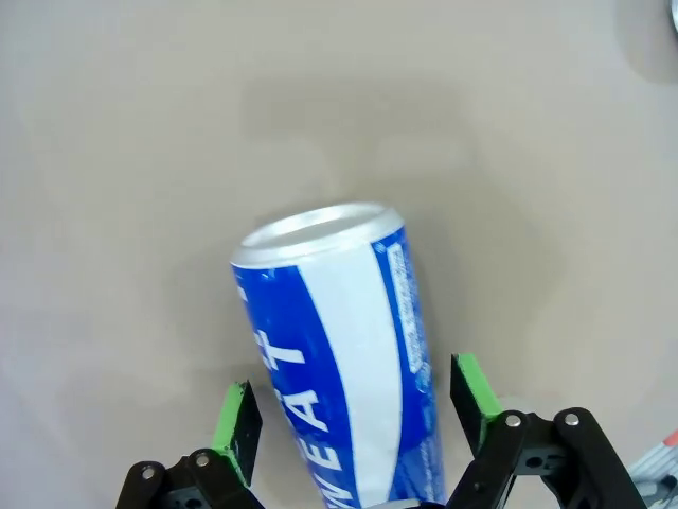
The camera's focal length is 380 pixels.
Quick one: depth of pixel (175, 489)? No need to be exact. It's roughly 83 mm from the lens.
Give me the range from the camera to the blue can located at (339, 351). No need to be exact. That's 97 mm.
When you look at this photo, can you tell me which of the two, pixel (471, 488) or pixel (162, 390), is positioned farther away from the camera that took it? Pixel (162, 390) is further.
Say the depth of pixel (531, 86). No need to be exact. 133 mm, roughly.
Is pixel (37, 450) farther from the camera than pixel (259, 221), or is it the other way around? Pixel (37, 450) is further away.
